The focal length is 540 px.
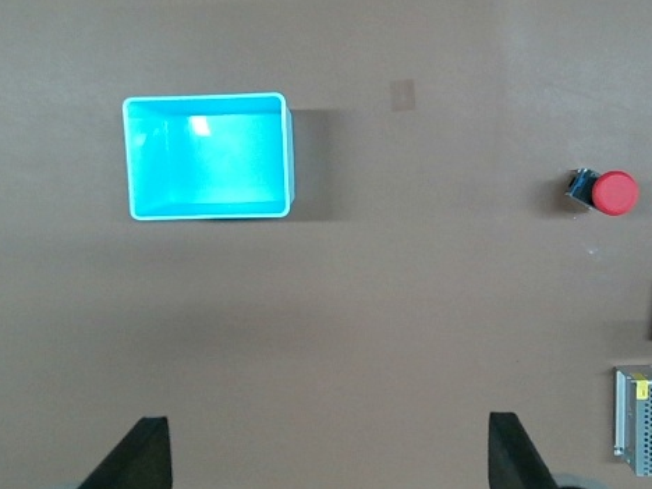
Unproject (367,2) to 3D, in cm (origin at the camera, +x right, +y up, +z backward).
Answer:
(4.0, 23.5, -51.2)

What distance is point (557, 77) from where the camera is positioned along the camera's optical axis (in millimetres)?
503

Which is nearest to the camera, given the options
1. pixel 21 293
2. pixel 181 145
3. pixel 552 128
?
pixel 552 128

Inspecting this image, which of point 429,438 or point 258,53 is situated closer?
point 258,53

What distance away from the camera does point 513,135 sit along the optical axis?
51.6cm

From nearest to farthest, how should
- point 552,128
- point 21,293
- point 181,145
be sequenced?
point 552,128, point 181,145, point 21,293

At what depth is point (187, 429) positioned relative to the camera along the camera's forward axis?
1.965 ft

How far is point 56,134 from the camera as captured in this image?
56.5cm

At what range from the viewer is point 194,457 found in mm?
603

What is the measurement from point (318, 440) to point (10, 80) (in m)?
0.489

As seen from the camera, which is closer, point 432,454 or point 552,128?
point 552,128

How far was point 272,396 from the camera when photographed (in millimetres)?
583

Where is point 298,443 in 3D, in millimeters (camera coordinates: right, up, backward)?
(-28, -212, -588)

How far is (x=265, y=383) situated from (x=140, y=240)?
198mm

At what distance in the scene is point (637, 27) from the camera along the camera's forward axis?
1.598 feet

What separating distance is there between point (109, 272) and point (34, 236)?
8.7 centimetres

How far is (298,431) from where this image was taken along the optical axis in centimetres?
58.6

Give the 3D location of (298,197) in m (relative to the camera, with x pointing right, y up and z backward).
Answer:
(-0.026, 0.048, -0.548)

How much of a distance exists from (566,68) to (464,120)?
110 millimetres

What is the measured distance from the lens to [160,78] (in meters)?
0.545

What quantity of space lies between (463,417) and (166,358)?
0.319 meters

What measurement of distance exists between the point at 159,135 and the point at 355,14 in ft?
0.736
